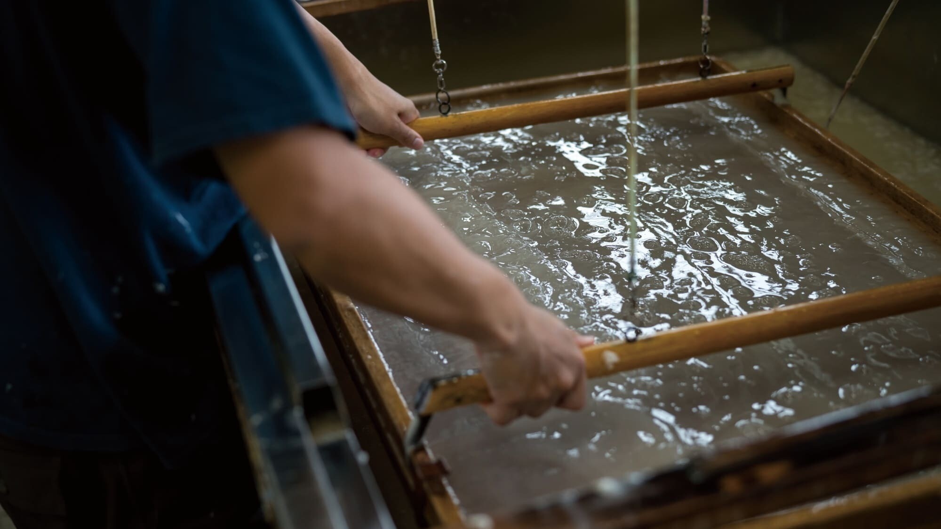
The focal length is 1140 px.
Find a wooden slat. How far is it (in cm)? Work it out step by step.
Location: (586, 104)
Opposite edges: (356, 141), (793, 74)
Apparent span = sqrt((793 - 356)^2 + (141 - 74)^2) = 442 px
True span: about 70.4 cm
Distance = focal length * true span / apparent span = 1140 * 70.4 / 442 = 181.6 cm
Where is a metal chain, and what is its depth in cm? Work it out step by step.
Location: (440, 80)
Opposite edges: (435, 39), (445, 115)
Apparent span = sqrt((445 - 435)^2 + (115 - 39)^2) = 77 px
True span: about 12.9 cm
Distance = focal length * true span / apparent span = 1140 * 12.9 / 77 = 191.0 cm
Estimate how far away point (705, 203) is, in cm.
169.9
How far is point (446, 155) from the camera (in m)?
1.895
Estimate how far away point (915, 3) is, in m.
2.092
